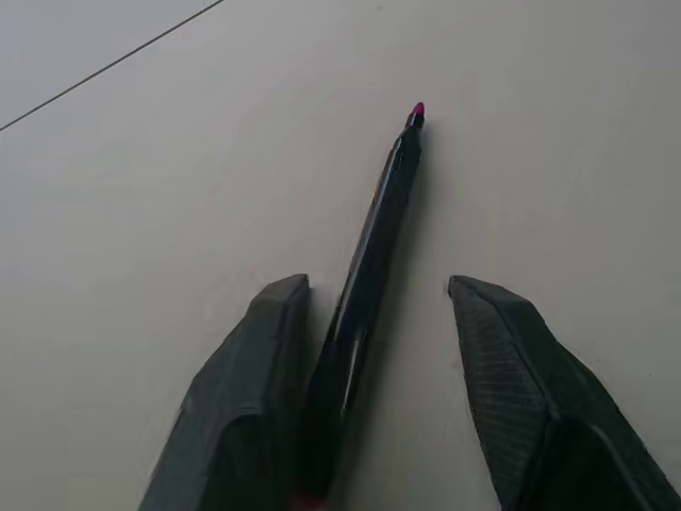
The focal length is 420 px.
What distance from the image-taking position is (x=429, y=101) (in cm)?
12.4

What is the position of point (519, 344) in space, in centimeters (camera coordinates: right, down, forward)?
(2.9, 1.4, 6.6)

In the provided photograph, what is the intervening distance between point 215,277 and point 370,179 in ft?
0.158

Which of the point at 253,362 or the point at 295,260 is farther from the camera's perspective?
the point at 295,260

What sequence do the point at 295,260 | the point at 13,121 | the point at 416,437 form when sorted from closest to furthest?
the point at 416,437 → the point at 295,260 → the point at 13,121

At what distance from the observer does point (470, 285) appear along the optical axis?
9.4 centimetres

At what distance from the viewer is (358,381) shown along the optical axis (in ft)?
0.283

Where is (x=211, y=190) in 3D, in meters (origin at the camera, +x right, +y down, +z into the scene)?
(-0.036, -0.019, 0.117)

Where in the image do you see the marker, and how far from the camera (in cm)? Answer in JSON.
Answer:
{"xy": [376, 265], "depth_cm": 9.6}

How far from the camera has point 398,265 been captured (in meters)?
0.103

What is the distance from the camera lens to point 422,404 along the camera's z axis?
0.087 m

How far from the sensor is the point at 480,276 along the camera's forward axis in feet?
0.325

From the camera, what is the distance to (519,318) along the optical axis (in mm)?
74

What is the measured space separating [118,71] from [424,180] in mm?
116

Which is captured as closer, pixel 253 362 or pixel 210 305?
pixel 253 362

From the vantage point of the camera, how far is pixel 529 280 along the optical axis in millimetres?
96

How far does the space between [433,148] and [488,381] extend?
0.066 m

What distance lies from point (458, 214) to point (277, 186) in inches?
1.92
